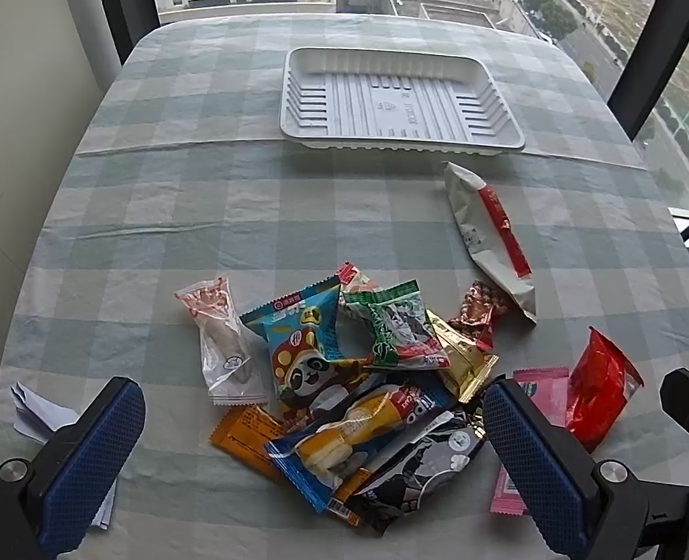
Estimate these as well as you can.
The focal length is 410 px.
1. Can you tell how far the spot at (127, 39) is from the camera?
About 59.4 cm from the camera.
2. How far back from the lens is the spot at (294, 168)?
Somewhere near 42.6 cm.
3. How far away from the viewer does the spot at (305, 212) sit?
Approximately 39.8 cm.
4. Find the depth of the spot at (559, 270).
38.7 cm from the camera.
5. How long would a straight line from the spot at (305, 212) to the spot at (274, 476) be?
Estimated: 24.1 cm.
